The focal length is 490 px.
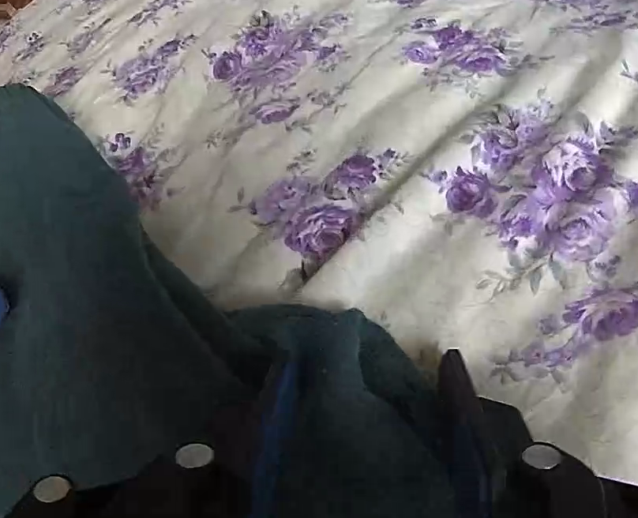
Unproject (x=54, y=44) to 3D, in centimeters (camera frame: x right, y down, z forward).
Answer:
(-24.1, -18.6, 35.8)

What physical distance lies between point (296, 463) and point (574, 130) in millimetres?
139

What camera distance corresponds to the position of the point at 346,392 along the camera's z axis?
111 millimetres

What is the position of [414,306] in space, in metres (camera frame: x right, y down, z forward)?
(0.026, 0.013, 0.131)

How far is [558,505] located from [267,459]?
0.168ft

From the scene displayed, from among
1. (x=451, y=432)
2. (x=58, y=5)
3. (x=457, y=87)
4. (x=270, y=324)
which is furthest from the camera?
(x=58, y=5)

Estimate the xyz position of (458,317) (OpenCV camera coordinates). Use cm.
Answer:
(3.7, 1.6, 12.5)

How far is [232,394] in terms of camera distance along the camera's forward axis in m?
0.12

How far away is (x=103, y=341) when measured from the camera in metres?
0.14

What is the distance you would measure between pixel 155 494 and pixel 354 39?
0.706ft

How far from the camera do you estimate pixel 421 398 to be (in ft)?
0.36

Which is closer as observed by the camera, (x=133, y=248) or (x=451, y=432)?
(x=451, y=432)

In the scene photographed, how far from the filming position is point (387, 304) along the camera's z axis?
0.442 feet

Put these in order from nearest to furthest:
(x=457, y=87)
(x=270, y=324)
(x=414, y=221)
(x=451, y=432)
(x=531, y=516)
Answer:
(x=531, y=516) → (x=451, y=432) → (x=270, y=324) → (x=414, y=221) → (x=457, y=87)

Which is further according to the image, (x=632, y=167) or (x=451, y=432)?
(x=632, y=167)

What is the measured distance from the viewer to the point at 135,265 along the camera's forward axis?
151 millimetres

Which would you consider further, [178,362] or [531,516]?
[178,362]

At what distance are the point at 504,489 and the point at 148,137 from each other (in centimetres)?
20.9

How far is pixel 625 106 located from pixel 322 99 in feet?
0.41

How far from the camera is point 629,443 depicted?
0.09m

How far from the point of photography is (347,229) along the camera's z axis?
0.15m

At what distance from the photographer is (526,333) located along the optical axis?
0.12m

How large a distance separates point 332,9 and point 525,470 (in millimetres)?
248
